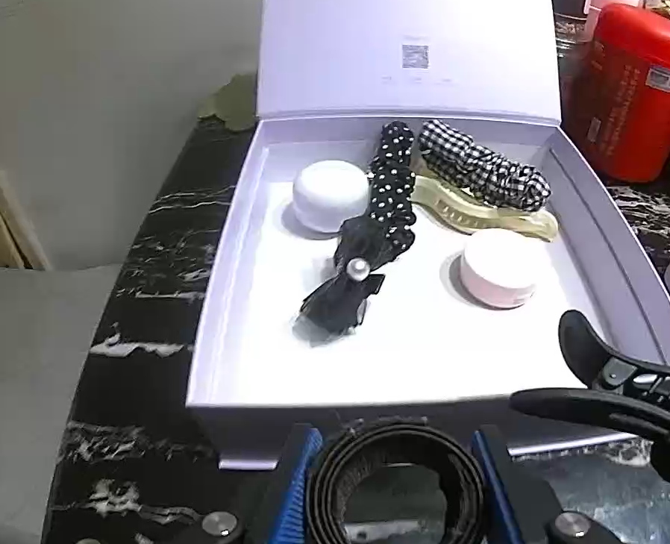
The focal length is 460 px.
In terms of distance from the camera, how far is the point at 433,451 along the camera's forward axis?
0.332ft

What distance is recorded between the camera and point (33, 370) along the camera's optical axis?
56.6 cm

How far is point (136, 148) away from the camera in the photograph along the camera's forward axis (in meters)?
0.612

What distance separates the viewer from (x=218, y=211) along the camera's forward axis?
336 mm

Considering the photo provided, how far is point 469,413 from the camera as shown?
0.537 ft

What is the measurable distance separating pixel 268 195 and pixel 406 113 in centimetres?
11.3

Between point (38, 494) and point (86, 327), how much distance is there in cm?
26.2

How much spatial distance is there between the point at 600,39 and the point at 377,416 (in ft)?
1.147

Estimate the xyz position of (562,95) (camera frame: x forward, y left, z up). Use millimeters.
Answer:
(356, -198, 165)

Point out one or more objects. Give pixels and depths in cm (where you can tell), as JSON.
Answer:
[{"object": "box", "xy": [233, 253], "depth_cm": 23.5}, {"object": "band", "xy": [397, 507]}]

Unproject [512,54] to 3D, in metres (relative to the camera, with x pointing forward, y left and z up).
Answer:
(0.298, -0.126, 0.167)

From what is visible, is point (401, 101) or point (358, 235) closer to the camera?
point (358, 235)

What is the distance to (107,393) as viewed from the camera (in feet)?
0.754

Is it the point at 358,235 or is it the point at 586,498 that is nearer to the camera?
the point at 586,498

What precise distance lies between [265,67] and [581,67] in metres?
0.268

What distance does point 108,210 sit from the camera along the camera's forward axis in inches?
27.21

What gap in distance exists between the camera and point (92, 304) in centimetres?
65.5

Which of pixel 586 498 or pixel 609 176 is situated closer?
pixel 586 498
